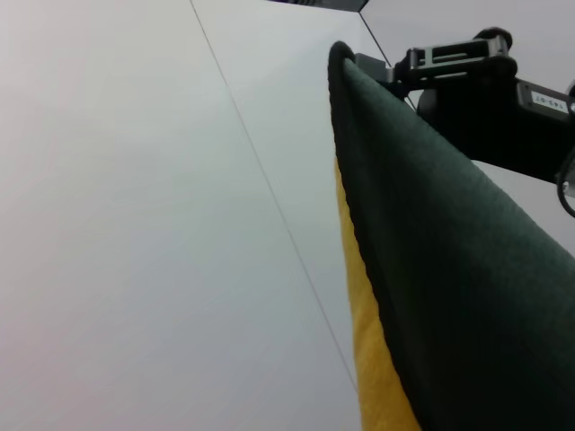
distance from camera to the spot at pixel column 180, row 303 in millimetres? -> 587 mm.
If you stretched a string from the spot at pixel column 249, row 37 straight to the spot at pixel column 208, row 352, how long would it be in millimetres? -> 561 mm.
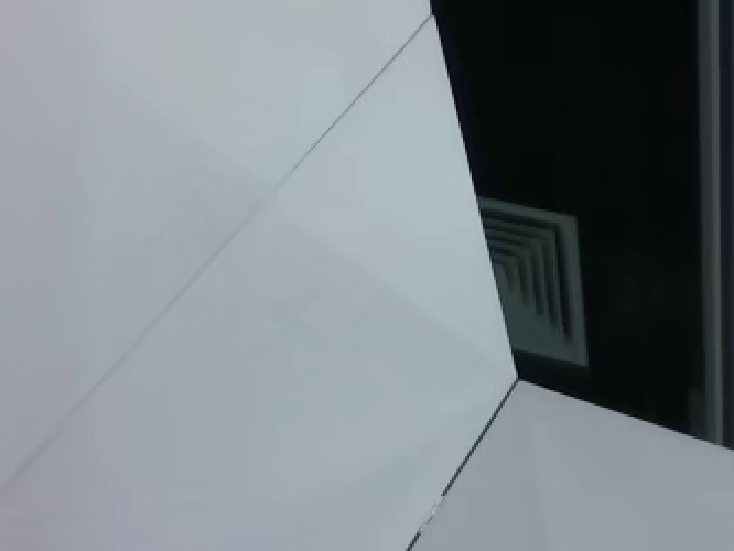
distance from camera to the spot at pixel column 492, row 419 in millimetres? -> 1223 mm.
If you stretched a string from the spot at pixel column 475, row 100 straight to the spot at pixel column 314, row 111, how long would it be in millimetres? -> 2049 mm.
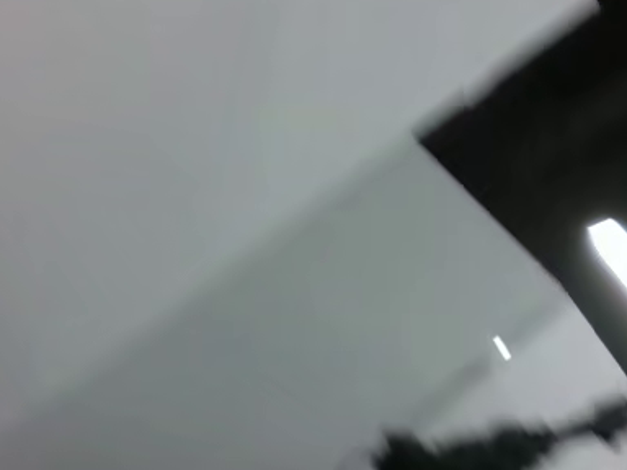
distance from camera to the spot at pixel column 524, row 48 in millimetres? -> 1087 mm.
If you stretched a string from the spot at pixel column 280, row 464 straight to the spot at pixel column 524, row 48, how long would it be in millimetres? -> 736 mm.
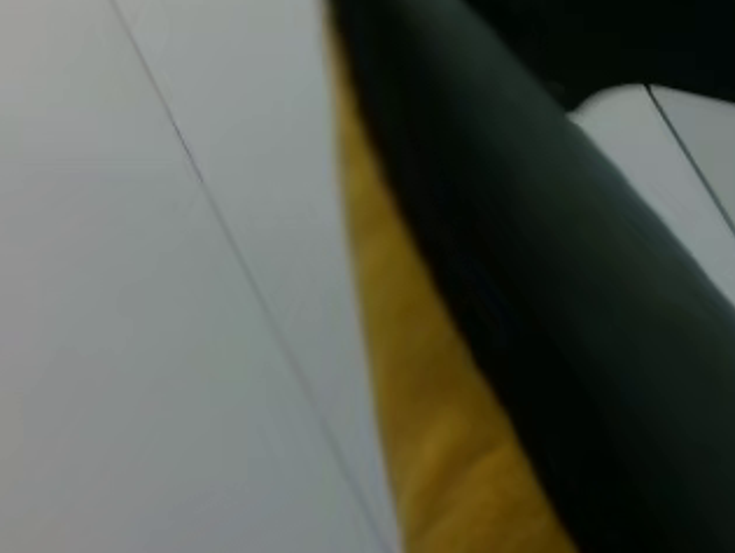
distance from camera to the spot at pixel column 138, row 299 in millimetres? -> 702 mm.
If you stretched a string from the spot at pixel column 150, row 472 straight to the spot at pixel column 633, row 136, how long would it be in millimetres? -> 460 mm.
